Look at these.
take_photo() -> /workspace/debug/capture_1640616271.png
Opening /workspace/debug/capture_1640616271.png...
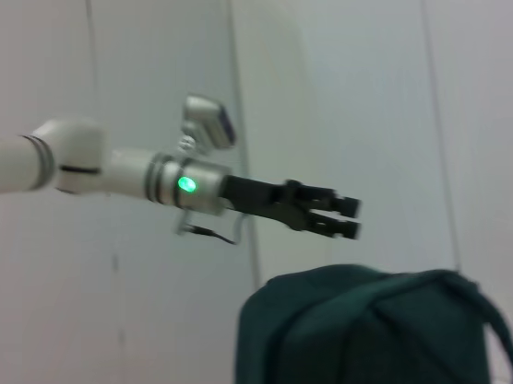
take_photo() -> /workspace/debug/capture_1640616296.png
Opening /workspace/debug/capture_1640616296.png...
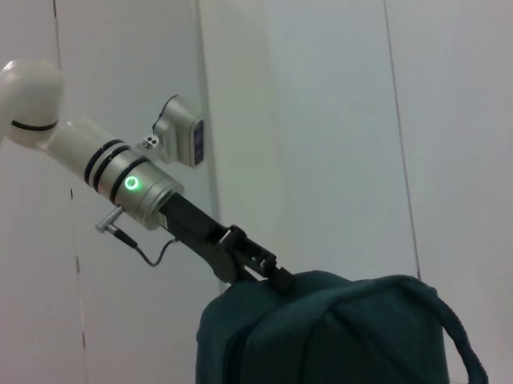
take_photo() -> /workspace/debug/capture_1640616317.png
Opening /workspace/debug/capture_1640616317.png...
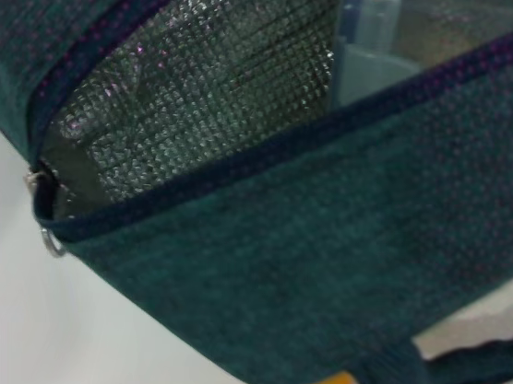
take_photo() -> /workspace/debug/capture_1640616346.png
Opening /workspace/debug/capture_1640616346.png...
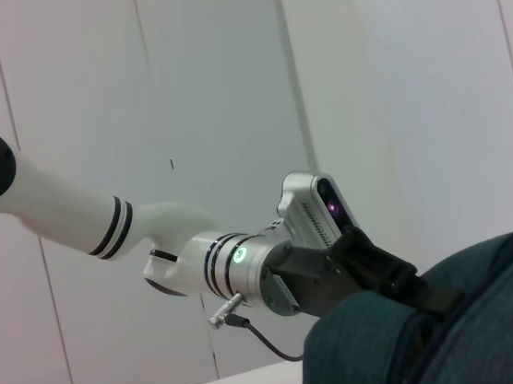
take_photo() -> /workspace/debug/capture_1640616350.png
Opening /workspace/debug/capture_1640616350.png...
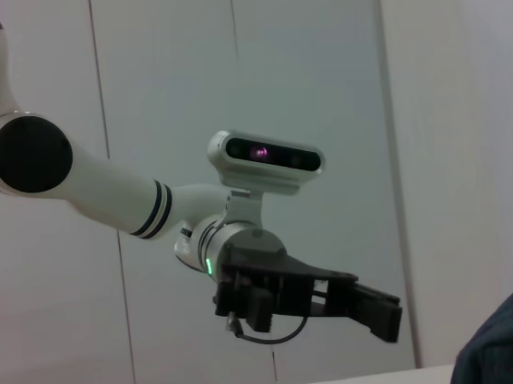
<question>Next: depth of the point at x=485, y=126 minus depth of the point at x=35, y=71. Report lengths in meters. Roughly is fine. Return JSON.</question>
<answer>{"result_m": -0.4}</answer>
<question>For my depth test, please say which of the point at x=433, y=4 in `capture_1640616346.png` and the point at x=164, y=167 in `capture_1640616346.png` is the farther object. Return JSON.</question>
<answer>{"result": "point at x=164, y=167 in `capture_1640616346.png`"}</answer>
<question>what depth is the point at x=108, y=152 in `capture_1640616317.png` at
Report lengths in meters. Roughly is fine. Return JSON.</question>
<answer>{"result_m": 0.3}</answer>
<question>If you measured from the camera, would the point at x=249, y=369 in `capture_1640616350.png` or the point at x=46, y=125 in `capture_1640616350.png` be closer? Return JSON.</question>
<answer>{"result": "point at x=46, y=125 in `capture_1640616350.png`"}</answer>
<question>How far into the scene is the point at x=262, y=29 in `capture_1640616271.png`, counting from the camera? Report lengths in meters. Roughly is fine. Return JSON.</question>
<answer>{"result_m": 1.3}</answer>
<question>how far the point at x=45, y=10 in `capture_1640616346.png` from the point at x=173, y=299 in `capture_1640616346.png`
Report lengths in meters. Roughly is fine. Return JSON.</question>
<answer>{"result_m": 0.8}</answer>
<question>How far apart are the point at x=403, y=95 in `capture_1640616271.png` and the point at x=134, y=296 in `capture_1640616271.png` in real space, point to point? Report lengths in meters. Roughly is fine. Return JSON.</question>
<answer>{"result_m": 0.9}</answer>
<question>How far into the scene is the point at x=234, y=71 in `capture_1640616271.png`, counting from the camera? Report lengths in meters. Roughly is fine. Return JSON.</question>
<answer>{"result_m": 1.5}</answer>
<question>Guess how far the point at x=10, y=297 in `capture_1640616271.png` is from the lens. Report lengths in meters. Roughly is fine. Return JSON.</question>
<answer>{"result_m": 1.3}</answer>
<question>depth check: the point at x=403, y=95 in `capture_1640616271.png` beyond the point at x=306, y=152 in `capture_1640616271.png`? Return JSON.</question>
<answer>{"result": false}</answer>
